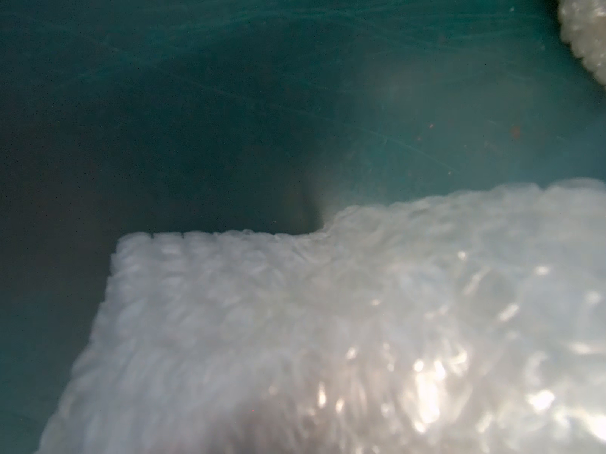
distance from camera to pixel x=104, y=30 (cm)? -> Roughly 8.3 centimetres from the viewpoint.
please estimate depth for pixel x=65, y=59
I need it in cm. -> Approximately 8.2 centimetres.
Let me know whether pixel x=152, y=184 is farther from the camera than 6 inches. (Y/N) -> N.
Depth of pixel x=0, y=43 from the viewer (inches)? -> The camera is 3.0 inches from pixel x=0, y=43.
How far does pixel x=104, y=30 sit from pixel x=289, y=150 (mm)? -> approx 74 millimetres
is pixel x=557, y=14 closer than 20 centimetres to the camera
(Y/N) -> Y.
